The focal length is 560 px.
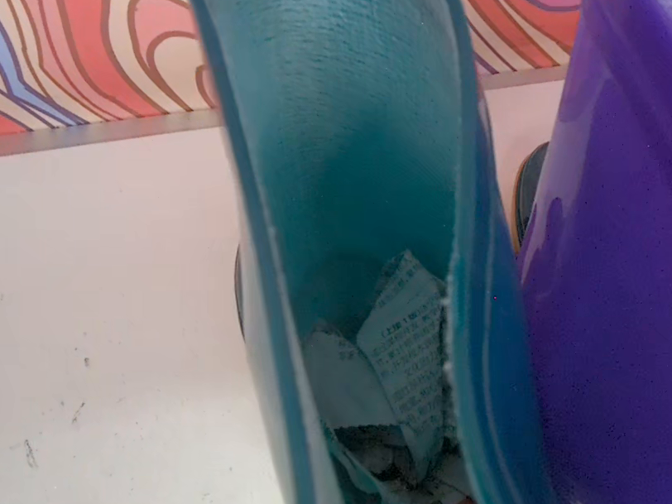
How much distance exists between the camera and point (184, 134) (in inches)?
18.22

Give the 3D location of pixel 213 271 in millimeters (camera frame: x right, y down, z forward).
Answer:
(-75, 13, 401)

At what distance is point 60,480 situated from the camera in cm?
34.8

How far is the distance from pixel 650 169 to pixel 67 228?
40.8 centimetres

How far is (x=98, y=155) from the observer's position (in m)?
0.46

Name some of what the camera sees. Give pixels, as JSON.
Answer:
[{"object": "dark teal glossy rubber boot", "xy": [331, 87]}]

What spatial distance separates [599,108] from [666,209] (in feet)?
0.09

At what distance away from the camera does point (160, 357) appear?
376 mm

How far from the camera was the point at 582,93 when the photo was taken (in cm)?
11.6

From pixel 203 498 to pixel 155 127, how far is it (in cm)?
27.6

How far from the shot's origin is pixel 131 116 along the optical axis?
0.50 m

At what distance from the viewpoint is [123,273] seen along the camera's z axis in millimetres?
409

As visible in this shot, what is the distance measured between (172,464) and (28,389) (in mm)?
99

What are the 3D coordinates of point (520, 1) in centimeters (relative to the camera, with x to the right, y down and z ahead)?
(15.0, -19.0, 43.4)

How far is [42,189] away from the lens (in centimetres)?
45.0
